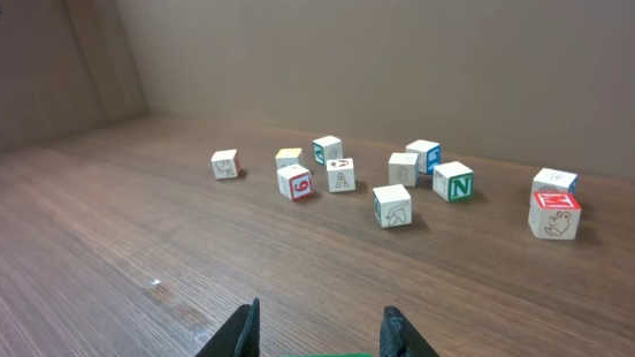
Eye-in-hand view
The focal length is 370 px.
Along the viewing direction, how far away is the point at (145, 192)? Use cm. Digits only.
50.0
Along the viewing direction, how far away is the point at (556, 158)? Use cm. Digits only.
42.9
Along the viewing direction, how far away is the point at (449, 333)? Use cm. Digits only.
23.8
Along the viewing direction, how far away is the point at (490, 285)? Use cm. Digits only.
27.4
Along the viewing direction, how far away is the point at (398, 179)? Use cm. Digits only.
42.8
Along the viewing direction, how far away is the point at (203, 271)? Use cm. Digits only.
32.9
